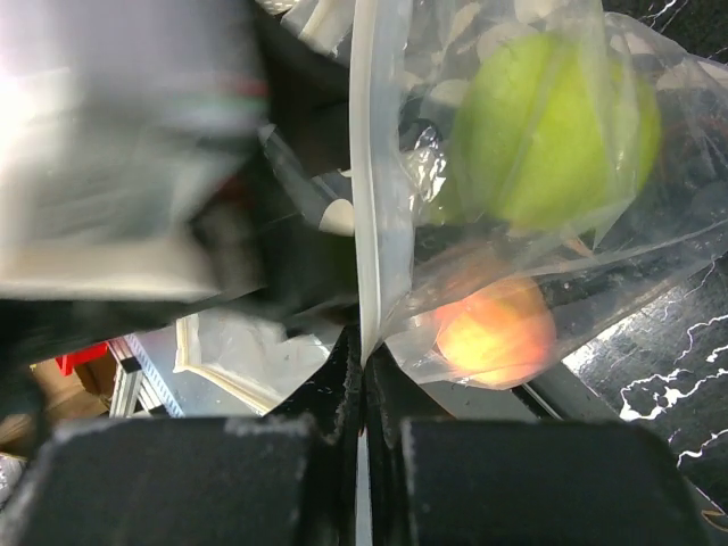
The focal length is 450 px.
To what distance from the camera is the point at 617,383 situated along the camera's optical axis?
0.281 meters

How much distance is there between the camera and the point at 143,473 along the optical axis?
0.105 ft

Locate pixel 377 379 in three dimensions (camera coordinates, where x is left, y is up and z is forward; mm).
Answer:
(-2, -22, 97)

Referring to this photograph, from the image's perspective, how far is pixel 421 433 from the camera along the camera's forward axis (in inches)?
1.33

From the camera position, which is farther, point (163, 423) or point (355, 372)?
point (355, 372)

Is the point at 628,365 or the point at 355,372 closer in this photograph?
the point at 355,372

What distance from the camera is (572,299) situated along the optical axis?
0.284 m

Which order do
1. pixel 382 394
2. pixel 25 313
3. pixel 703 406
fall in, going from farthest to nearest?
pixel 703 406
pixel 25 313
pixel 382 394

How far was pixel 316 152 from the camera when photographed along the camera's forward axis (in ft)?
0.597

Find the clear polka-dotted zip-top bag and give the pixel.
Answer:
(393,171)

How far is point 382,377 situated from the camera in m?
0.098

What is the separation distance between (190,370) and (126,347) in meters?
0.239

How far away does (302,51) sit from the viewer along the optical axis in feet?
0.462

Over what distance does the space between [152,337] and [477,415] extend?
553 mm

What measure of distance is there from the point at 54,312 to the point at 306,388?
86mm

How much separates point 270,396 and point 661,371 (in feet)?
1.301

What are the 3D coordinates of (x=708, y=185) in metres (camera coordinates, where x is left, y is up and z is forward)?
(-0.177, 0.048, 0.229)

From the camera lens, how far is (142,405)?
78.2cm
